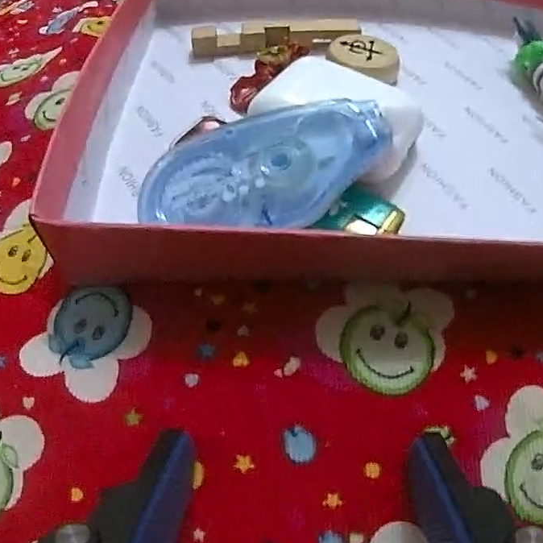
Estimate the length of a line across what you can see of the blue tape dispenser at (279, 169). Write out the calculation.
Physical size ≈ 7.4 cm
Opposite edges: (137, 194), (386, 151)
Apparent size = √((386 - 137)² + (194 - 151)²) = 253 px
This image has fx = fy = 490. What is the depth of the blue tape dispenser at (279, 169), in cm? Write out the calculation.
Distance = focal length · physical size / apparent size = 490 · 7.4 / 253 = 14.3 cm
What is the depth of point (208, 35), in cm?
18.9
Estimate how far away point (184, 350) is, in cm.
13.5
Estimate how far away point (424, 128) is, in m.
0.18
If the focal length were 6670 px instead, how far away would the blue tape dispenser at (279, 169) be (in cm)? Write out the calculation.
Distance = focal length · physical size / apparent size = 6670 · 7.4 / 253 = 195.1 cm
